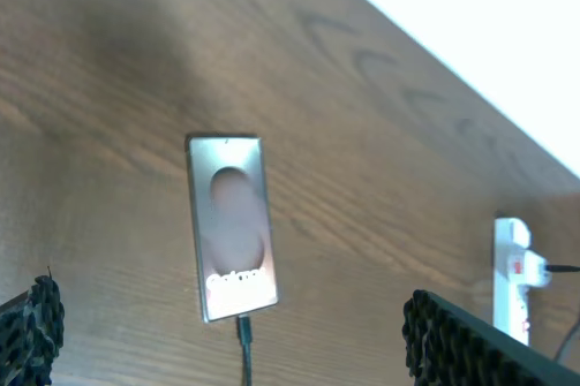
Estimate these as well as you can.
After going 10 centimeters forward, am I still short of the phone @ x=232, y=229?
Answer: yes
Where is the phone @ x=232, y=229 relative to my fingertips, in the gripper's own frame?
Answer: left 0.9 centimeters; down 12.0 centimeters; forward 21.6 centimeters
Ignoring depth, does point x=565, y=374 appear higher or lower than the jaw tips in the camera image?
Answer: lower
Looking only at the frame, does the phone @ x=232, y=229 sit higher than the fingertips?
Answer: yes
